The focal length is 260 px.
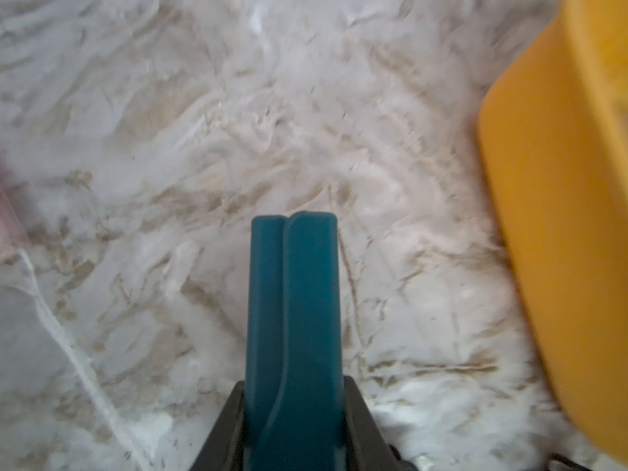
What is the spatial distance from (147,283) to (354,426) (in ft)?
0.365

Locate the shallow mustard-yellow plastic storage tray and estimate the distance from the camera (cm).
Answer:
(566, 245), 12.5 cm

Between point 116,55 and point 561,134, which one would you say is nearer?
point 561,134

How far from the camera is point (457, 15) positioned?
221 mm

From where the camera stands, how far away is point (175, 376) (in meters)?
0.117

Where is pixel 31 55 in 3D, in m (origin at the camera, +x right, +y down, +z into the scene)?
(-0.159, -0.095, 0.136)

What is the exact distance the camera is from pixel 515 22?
0.768ft

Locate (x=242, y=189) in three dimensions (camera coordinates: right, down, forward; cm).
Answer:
(-4.1, -2.4, 14.8)

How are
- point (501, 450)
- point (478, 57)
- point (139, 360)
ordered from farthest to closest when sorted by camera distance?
point (478, 57)
point (501, 450)
point (139, 360)

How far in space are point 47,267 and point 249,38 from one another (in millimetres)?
170

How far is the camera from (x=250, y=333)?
0.258 ft

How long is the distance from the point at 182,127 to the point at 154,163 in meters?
0.026

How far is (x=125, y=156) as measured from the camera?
13.6 centimetres

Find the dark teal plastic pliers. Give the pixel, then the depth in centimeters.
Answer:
(293, 302), 7.9 centimeters

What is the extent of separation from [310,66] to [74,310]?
0.189m

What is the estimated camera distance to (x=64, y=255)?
0.385 feet

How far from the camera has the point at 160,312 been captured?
0.402 feet

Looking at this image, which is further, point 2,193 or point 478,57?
point 478,57

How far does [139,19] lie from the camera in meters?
0.157
